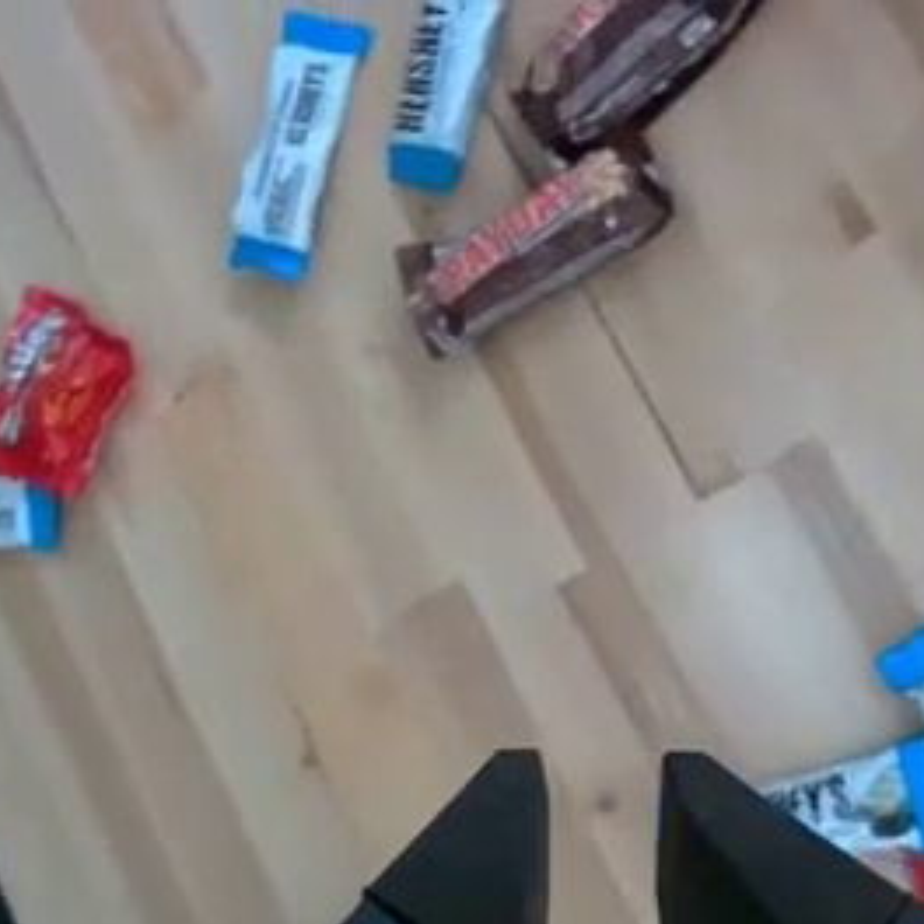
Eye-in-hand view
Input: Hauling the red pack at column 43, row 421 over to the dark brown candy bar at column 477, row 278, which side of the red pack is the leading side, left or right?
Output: right
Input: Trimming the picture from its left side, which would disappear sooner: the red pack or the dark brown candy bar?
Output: the red pack
